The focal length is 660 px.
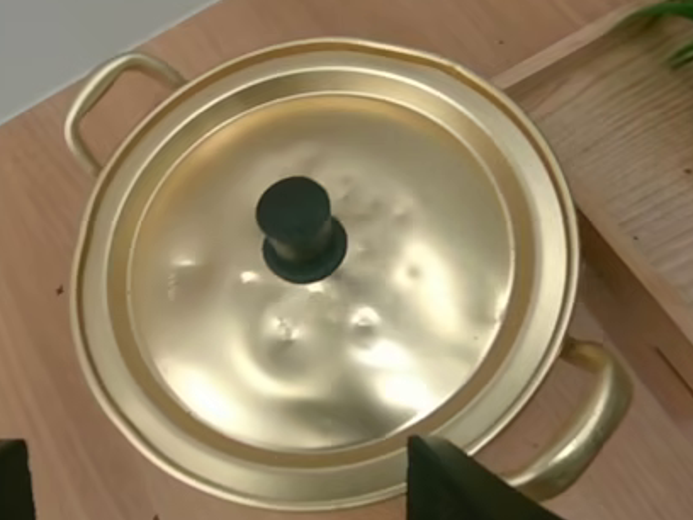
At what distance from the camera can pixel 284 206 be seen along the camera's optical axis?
0.651ft

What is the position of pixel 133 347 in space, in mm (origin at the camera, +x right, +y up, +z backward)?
(-73, -30, -219)

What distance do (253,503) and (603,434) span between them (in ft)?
0.327

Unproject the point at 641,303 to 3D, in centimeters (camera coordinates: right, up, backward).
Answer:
(11.2, -1.7, -26.1)

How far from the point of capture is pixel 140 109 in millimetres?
350

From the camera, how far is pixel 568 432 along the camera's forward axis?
17.0cm

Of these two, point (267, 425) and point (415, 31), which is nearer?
point (267, 425)

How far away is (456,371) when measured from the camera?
0.202 m

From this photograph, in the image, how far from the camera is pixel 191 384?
0.210m

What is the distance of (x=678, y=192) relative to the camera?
0.284 m

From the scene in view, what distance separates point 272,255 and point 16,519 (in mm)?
123

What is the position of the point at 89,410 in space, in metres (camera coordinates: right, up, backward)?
(-0.116, -0.068, -0.284)

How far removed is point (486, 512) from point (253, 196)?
165 millimetres

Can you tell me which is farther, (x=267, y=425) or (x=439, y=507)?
(x=267, y=425)

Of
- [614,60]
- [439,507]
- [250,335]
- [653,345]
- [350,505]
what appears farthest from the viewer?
[614,60]

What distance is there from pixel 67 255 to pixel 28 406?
0.076 meters

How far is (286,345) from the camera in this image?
207mm

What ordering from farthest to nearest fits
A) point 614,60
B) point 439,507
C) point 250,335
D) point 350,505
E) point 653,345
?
1. point 614,60
2. point 653,345
3. point 250,335
4. point 350,505
5. point 439,507

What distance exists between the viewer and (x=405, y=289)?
0.689 feet

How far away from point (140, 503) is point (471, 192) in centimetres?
18.2

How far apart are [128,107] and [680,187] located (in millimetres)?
268

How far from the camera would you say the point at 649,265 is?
0.257m

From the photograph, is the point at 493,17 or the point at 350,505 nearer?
the point at 350,505
